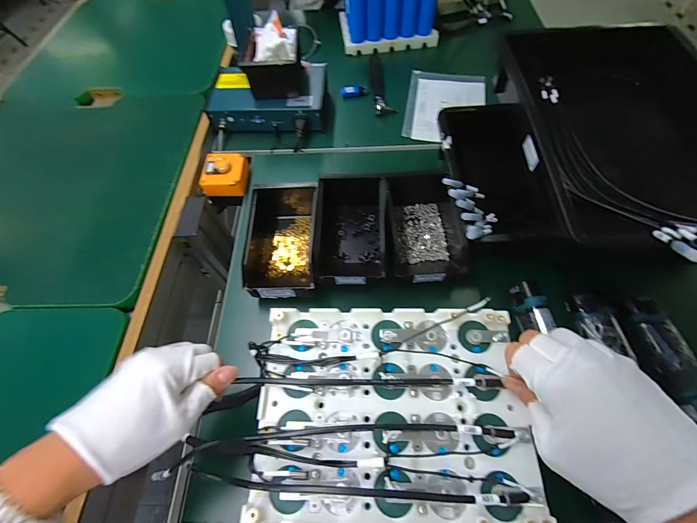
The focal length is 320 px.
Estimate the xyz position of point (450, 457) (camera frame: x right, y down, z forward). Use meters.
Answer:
(0.085, 0.164, 0.271)

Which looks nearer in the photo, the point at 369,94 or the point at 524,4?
the point at 369,94

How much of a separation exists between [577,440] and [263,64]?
0.68 meters

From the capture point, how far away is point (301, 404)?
0.29 metres

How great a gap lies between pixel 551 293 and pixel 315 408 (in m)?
0.38

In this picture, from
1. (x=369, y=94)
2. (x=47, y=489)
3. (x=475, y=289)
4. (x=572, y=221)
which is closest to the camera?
(x=47, y=489)

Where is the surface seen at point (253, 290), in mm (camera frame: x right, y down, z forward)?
(-138, 42, 467)

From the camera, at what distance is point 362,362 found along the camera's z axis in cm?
31.0

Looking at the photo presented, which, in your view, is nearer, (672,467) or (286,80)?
(672,467)

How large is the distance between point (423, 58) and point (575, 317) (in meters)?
0.73

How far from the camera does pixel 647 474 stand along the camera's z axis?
189 mm

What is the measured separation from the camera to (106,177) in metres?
0.70

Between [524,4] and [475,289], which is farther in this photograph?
[524,4]

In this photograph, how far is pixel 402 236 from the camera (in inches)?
21.30

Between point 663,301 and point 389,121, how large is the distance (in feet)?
1.81

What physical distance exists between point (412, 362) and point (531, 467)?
4.76 inches

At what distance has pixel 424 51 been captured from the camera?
0.86 m

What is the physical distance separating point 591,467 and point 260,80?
70.3 cm

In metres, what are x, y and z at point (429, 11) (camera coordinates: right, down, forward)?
(0.193, -0.595, 0.770)

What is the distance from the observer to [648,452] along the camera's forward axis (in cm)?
19.2

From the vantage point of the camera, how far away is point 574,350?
0.782 ft

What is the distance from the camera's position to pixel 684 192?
20.43 inches

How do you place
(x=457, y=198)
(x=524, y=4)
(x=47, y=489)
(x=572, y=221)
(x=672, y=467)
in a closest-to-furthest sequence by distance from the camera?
(x=672, y=467) → (x=47, y=489) → (x=572, y=221) → (x=457, y=198) → (x=524, y=4)
